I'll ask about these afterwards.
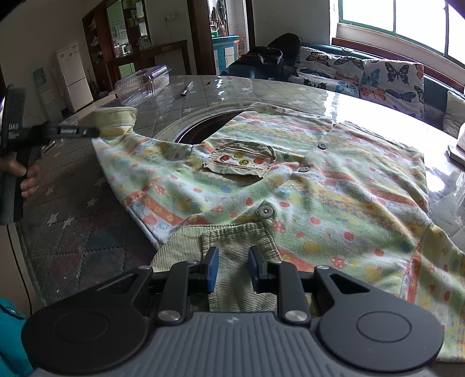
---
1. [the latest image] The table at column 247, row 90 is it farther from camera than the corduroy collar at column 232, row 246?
yes
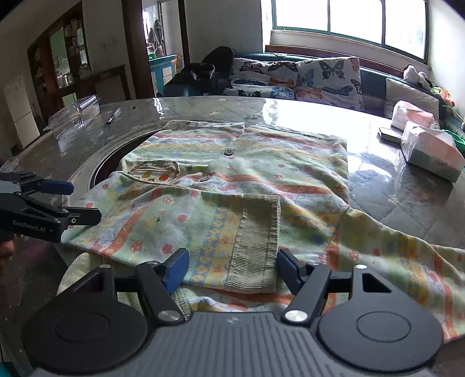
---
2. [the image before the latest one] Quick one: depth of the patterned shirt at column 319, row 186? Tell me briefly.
The camera is 0.22 meters from the patterned shirt at column 319, row 186.
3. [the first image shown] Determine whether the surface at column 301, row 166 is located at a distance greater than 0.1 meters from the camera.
yes
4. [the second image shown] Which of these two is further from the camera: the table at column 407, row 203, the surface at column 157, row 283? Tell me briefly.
The table at column 407, row 203, I'd say.
